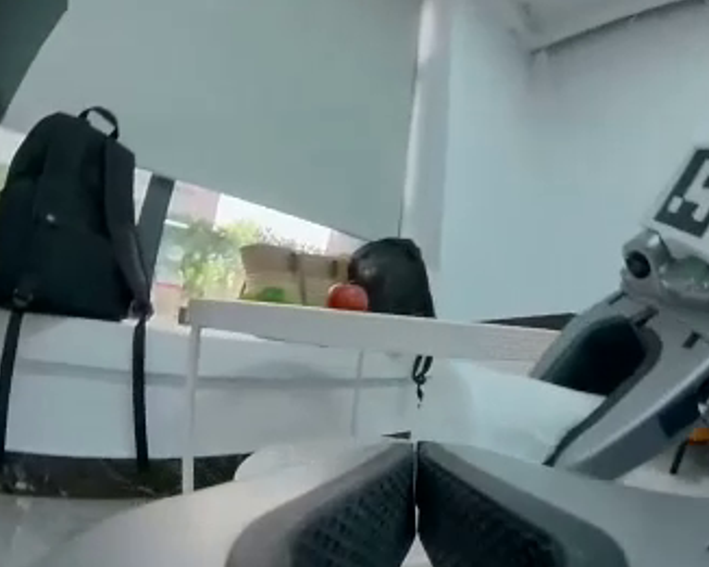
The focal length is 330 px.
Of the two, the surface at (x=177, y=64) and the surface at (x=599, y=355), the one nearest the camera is the surface at (x=599, y=355).
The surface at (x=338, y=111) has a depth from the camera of 124.5 cm.
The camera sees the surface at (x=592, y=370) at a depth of 17.9 cm.
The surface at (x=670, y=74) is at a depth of 130.7 cm.
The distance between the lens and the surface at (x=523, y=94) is 190.2 cm.
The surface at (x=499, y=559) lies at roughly 6.2 cm from the camera.
